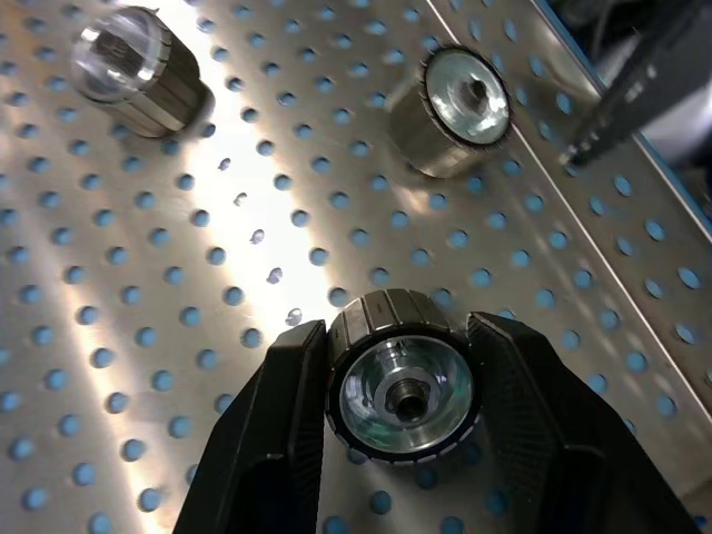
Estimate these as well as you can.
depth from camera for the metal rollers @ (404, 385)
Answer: 3.8 inches
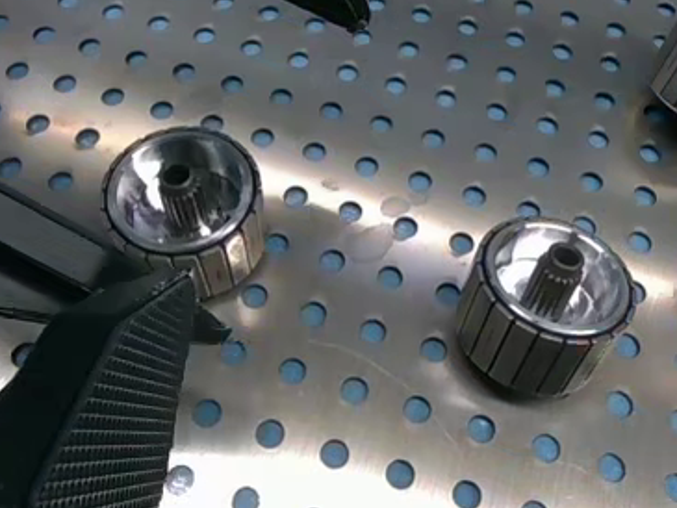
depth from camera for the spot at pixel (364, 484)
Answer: 6.8 inches
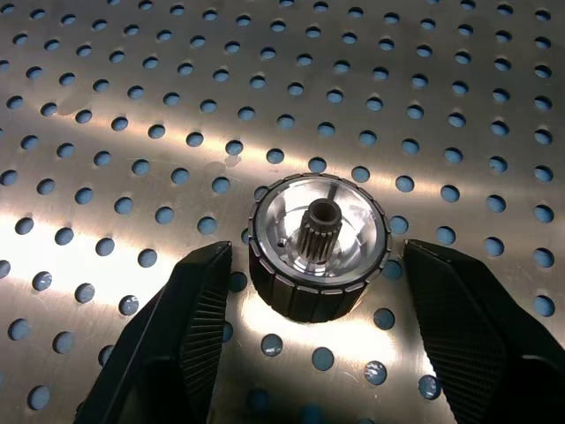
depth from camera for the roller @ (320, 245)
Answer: 3.4 inches
